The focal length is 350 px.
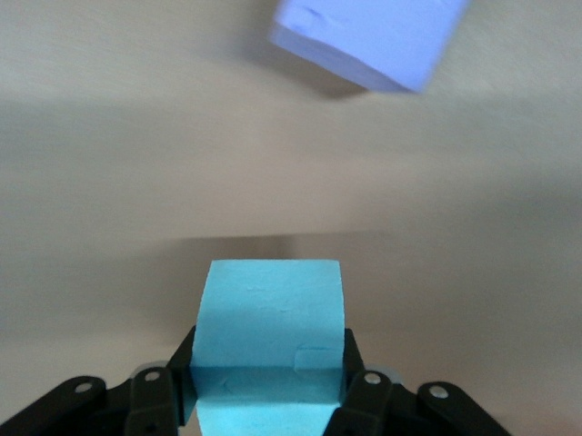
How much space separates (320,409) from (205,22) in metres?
0.183

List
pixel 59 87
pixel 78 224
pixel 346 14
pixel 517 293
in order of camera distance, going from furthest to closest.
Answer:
1. pixel 517 293
2. pixel 78 224
3. pixel 59 87
4. pixel 346 14

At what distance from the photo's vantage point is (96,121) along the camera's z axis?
184 millimetres

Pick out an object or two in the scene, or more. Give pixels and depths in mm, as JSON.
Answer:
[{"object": "light blue block", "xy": [271, 341], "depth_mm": 129}]

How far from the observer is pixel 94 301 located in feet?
0.718

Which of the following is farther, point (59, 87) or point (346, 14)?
point (59, 87)

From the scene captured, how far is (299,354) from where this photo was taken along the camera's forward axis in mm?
125

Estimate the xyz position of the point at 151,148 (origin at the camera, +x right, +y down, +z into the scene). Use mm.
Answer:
(-77, -40, 191)

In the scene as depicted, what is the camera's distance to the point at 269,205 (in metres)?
0.208

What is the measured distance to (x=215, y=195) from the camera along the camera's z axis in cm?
20.3

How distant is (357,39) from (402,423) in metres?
0.133

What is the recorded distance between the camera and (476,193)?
21.6 cm

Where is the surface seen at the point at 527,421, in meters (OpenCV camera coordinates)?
(0.194, 0.166, 0.290)

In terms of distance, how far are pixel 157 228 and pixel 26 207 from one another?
0.235ft

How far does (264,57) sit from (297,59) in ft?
0.057

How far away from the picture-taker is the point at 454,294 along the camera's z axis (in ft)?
0.788

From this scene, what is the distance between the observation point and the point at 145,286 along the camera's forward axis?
21.9 centimetres

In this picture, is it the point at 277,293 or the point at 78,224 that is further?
the point at 78,224
